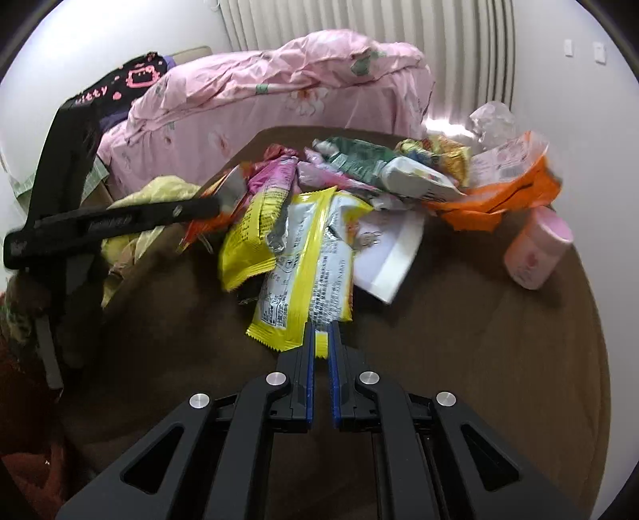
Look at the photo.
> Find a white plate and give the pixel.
No white plate in view
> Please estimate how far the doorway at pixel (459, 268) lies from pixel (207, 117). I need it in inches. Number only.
Not found
> does the orange bag at pixel (499, 200) exceed 9 inches in distance from the camera
No
